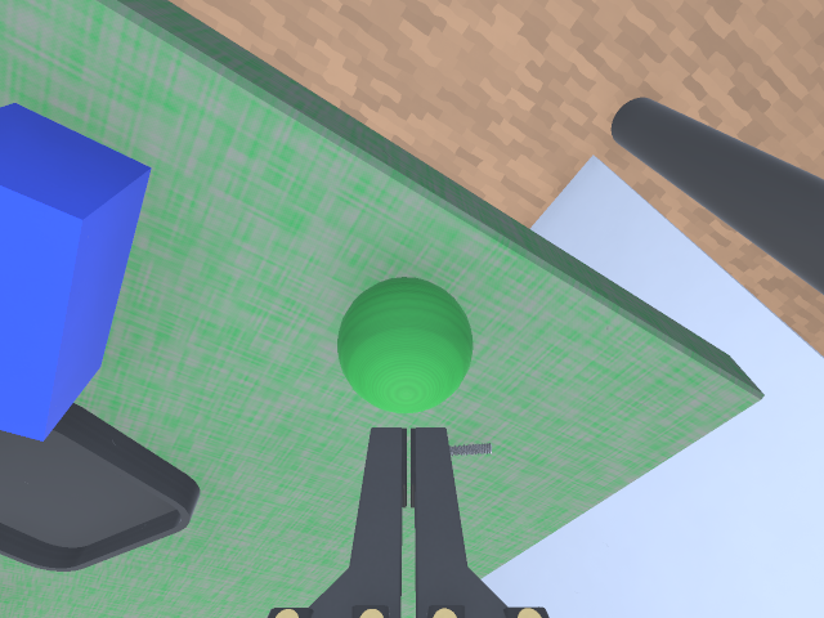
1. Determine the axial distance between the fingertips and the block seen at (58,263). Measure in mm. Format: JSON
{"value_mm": 17}
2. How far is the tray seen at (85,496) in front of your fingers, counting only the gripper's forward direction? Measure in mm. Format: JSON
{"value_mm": 47}
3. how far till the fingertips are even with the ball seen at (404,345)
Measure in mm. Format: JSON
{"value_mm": 16}
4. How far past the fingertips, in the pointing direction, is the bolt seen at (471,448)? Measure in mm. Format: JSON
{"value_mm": 48}
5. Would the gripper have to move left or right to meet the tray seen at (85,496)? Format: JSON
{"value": "left"}
